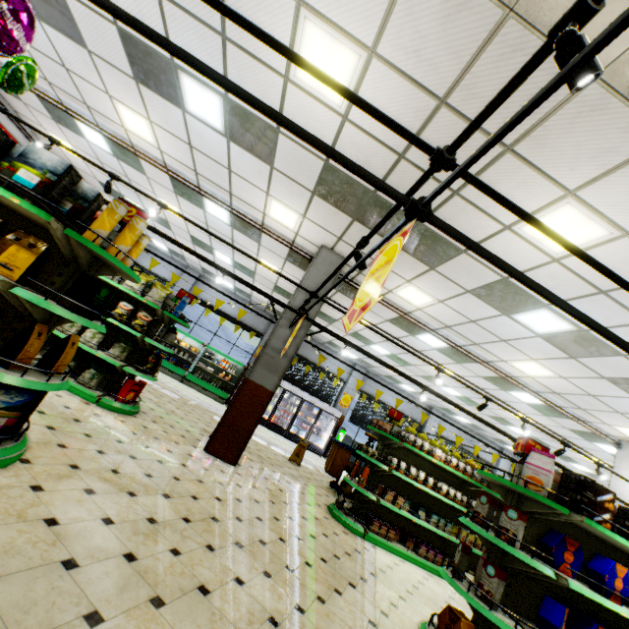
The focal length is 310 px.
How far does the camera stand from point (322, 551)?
14.3ft

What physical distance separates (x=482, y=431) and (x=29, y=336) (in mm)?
19755

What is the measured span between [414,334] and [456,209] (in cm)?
551

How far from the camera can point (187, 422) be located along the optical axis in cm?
759

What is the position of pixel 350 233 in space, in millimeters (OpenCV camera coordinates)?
(728, -1645, 6379)

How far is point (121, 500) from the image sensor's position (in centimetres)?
303

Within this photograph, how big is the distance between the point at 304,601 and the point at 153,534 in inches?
61.5

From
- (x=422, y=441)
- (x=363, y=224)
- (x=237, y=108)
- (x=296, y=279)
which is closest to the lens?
(x=237, y=108)

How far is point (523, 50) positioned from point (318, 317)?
10.6 meters

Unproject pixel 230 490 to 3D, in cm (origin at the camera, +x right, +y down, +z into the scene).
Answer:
(-127, 267, 476)

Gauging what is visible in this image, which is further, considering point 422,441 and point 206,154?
point 422,441

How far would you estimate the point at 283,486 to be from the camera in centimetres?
651

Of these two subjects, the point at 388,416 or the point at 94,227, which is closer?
the point at 94,227

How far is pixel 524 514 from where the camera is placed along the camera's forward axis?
3309 mm

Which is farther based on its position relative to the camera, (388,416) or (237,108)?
(388,416)

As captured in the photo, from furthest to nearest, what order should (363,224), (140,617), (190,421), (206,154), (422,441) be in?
(190,421) → (422,441) → (206,154) → (363,224) → (140,617)

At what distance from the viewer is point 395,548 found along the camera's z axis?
6000mm

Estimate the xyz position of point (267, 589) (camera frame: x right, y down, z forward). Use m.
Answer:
(-0.43, 2.53, 2.90)

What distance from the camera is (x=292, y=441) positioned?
584 inches

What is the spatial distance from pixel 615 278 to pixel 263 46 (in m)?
4.31

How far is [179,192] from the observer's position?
858 cm

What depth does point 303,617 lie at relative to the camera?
277cm

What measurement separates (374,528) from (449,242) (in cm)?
550
